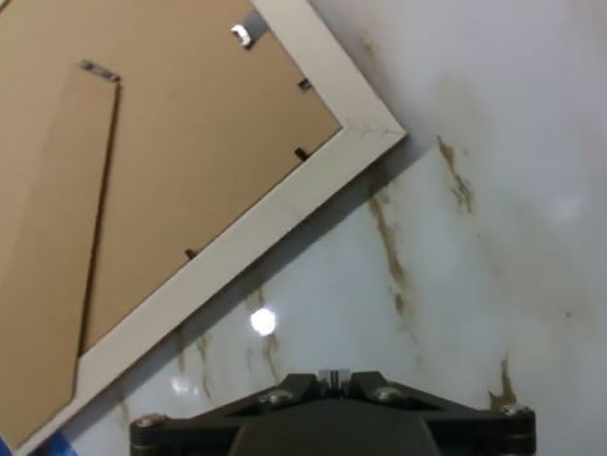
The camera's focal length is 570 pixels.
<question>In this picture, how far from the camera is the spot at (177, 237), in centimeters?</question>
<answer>I'd estimate 36.0 centimeters.</answer>
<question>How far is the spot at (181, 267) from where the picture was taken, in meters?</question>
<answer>About 0.360 meters from the camera.</answer>
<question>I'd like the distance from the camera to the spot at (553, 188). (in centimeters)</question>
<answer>The spot at (553, 188) sits about 29.1 centimeters away.</answer>
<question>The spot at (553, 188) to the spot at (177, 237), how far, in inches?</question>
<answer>Best guess: 8.7 inches.</answer>
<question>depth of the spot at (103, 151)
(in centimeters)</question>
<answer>About 37.2 centimeters.</answer>
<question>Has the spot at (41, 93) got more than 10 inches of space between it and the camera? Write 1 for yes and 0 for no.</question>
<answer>1</answer>
